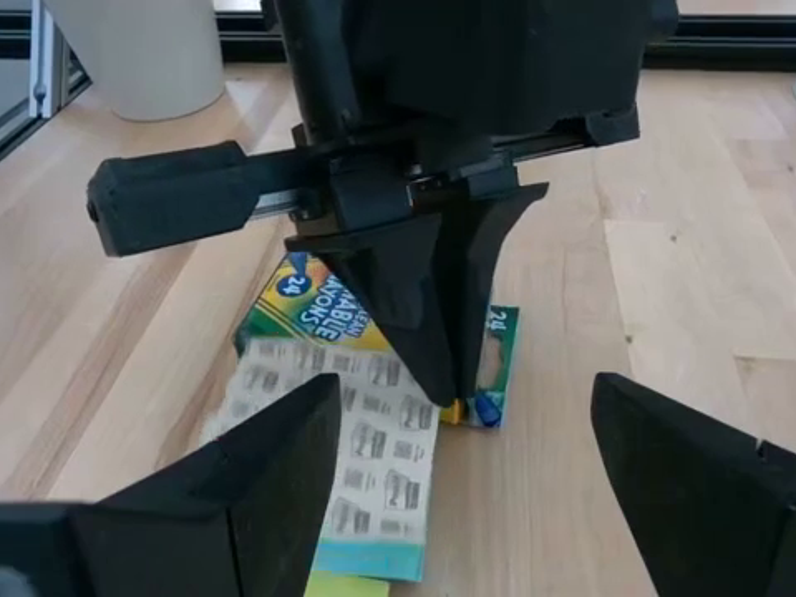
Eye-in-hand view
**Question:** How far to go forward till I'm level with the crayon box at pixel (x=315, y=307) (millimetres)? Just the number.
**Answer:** 118

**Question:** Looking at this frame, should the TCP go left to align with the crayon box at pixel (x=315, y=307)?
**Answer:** yes

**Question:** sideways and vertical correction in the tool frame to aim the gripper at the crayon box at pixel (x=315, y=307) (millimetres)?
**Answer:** left 52, then down 27

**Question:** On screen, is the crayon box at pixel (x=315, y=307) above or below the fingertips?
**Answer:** above

